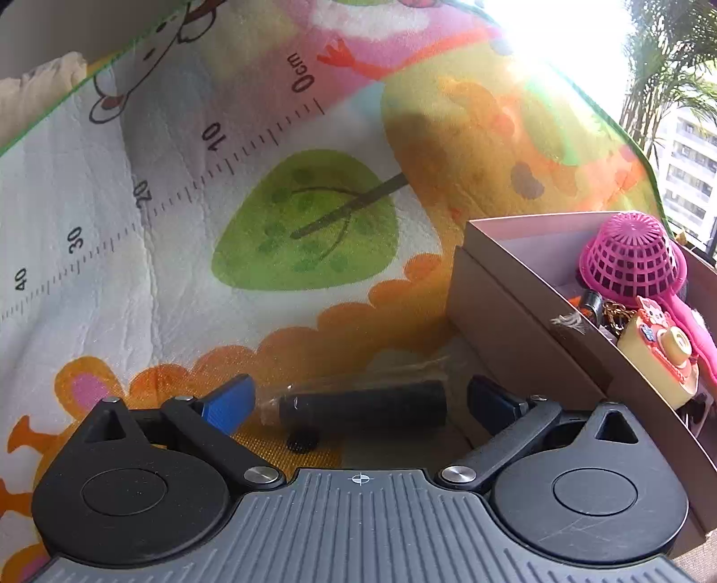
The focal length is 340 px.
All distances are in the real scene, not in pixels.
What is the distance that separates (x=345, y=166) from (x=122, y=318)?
0.224 metres

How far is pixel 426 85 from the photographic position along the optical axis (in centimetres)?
25.3

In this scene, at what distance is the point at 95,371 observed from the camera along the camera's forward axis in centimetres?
15.7

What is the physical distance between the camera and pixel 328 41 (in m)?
0.251

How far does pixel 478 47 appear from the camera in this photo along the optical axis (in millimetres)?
246

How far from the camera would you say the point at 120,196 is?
0.950 ft

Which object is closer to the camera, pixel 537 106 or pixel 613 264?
pixel 613 264

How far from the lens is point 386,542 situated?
4.3 centimetres

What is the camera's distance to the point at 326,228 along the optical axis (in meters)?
0.280

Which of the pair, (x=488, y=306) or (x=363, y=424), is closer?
(x=363, y=424)

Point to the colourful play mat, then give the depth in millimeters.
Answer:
(135, 251), 272 millimeters

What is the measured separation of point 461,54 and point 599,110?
0.194 m

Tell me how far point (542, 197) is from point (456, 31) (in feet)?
0.614

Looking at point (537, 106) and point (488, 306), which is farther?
point (537, 106)

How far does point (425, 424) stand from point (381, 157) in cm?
22.0

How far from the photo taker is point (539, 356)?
13.5 cm

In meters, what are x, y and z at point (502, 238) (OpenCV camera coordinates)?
(0.087, -0.035, 0.188)

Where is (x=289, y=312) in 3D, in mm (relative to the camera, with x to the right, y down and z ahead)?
(-46, 11, 221)

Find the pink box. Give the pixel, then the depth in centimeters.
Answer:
(507, 310), 15.3 centimeters

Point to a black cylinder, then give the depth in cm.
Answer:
(363, 406), 13.9 cm
